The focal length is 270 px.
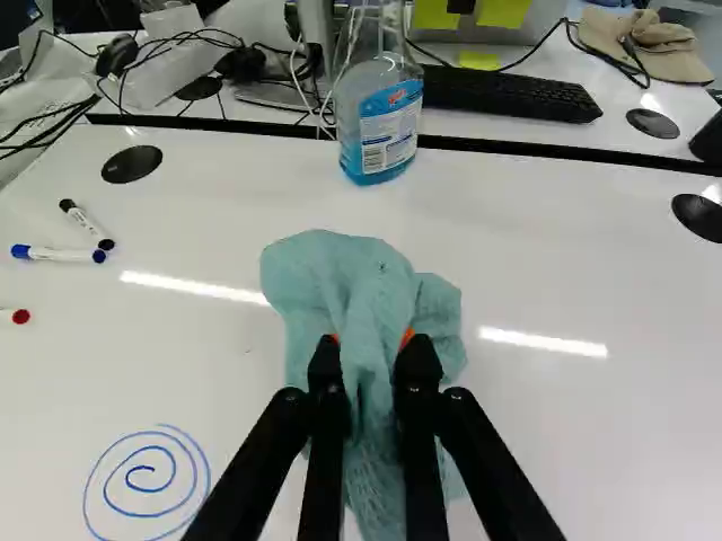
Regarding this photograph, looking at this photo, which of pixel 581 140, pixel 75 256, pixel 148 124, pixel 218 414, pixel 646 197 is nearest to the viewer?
pixel 218 414

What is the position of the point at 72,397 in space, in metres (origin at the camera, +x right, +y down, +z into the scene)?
(-0.274, 0.107, 0.239)

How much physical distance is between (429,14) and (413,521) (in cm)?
62.2

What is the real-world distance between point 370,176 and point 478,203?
150 mm

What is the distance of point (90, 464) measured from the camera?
21.2 cm

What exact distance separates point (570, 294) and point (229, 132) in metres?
0.563

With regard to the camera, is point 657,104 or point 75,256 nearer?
point 75,256

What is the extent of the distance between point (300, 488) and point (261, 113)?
53.8 cm

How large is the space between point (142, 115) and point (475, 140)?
1.889 feet

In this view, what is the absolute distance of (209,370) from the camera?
9.93 inches

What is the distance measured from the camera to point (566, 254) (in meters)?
0.318

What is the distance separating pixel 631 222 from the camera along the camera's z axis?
342mm

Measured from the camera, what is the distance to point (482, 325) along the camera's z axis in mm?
275

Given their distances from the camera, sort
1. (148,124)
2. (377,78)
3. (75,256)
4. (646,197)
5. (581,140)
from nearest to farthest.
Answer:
(377,78) < (75,256) < (646,197) < (581,140) < (148,124)

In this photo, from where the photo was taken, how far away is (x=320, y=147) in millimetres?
425

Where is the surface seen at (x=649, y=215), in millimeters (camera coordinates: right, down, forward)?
(368, -86, 348)

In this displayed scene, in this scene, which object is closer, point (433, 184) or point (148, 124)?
point (433, 184)

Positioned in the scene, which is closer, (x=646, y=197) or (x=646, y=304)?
(x=646, y=304)

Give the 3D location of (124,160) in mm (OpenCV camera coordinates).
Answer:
(-382, -187, 410)

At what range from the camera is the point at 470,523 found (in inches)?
7.68

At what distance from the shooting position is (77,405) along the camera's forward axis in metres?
0.235

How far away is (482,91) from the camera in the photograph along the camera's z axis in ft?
1.450

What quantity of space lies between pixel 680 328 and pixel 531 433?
8.14 inches
